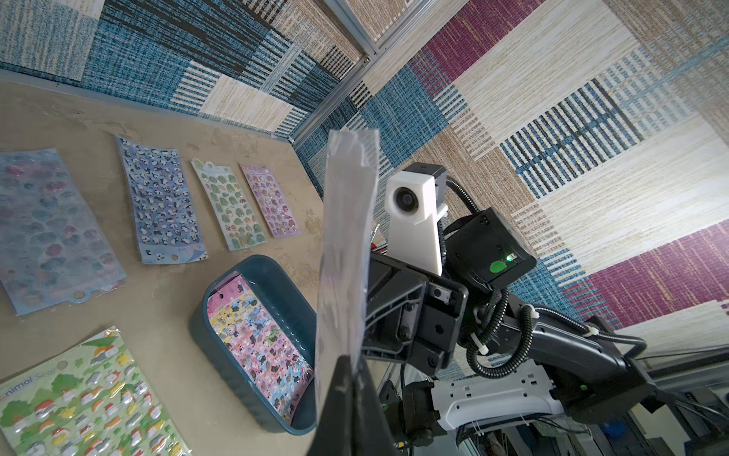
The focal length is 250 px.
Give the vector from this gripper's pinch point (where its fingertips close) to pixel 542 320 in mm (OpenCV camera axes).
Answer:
(232, 62, 215)

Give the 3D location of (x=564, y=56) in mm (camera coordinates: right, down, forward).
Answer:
(478, -347, 572)

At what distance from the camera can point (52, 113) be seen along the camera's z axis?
371 millimetres

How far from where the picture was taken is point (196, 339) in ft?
1.171

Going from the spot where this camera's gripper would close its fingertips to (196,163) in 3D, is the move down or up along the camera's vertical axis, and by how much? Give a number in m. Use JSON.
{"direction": "up", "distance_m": 0.159}

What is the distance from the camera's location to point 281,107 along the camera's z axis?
2.479 feet

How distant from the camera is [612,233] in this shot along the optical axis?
1.882 ft

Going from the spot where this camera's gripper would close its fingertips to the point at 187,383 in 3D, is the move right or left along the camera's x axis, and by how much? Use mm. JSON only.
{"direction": "left", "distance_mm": 214}

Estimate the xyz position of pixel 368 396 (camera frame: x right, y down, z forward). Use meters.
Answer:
(0.004, 0.046, 0.072)

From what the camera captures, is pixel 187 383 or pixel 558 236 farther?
pixel 558 236

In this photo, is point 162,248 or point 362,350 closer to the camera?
point 362,350

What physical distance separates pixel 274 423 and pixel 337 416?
376 mm

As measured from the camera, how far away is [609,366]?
1.051 feet

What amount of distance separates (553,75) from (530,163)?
0.188m

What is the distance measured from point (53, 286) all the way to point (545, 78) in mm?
922

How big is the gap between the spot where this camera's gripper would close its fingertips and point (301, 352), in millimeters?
437

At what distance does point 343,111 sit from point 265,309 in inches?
24.47

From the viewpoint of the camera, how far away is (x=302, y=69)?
26.75 inches

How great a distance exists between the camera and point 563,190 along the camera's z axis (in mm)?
602

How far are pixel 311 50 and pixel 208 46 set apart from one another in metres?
0.242

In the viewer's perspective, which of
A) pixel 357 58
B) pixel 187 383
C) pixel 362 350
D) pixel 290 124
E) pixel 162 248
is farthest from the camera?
pixel 290 124

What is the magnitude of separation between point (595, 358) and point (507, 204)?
40.8 centimetres

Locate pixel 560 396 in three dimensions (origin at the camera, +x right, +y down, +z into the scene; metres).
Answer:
(0.296, 0.232, 0.360)

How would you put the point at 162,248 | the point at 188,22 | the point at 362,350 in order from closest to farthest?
the point at 362,350 < the point at 162,248 < the point at 188,22

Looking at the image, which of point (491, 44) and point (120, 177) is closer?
point (120, 177)

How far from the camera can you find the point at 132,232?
1.220 feet

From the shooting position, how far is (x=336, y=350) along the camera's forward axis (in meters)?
0.095
